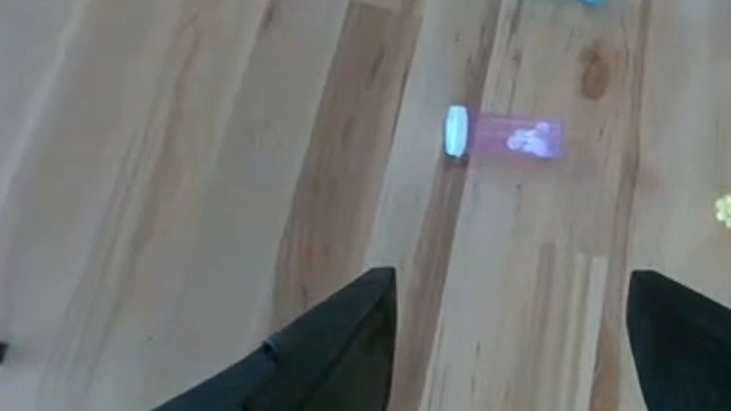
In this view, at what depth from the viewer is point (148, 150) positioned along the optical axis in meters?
0.345

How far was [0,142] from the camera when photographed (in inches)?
13.57

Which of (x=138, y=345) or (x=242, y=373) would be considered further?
(x=138, y=345)

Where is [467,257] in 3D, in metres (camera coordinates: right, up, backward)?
(0.056, -0.028, -0.333)

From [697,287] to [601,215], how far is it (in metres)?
0.069

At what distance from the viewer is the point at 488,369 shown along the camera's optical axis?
0.320 m

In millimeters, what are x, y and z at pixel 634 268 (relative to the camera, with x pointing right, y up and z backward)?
(152, -36, -332)

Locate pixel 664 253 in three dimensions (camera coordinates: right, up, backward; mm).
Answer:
(172, -28, -334)

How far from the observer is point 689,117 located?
1.159 feet

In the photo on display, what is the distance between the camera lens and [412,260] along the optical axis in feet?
1.090

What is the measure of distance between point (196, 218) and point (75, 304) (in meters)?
0.068

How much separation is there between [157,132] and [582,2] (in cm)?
26.0

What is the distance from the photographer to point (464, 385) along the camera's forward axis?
31.8 cm

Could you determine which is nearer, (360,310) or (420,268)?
(360,310)

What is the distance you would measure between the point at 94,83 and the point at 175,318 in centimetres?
13.3

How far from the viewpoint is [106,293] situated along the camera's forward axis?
0.328 meters

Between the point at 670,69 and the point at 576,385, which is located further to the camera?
the point at 670,69

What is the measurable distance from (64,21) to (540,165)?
0.272 metres

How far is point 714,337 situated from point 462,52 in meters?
0.308

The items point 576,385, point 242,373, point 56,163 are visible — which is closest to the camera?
point 242,373

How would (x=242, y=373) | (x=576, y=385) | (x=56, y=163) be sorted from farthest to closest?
(x=56, y=163) > (x=576, y=385) > (x=242, y=373)

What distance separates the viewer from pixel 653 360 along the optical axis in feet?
0.293

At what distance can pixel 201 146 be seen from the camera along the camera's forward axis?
0.346 meters
